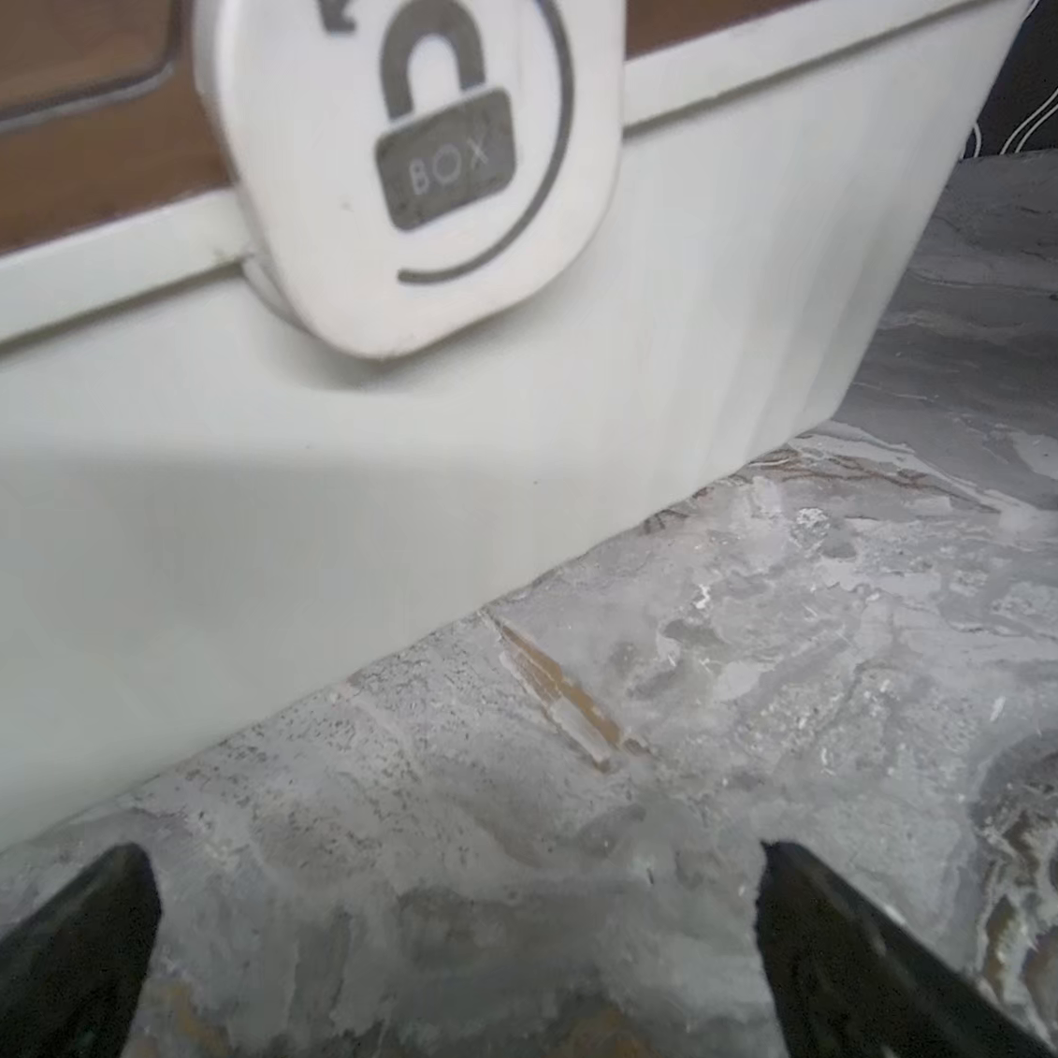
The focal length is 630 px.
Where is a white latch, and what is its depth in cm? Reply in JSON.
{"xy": [420, 126], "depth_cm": 7.4}
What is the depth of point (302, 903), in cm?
14.9
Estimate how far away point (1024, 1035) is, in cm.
6.0
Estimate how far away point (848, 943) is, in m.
0.07
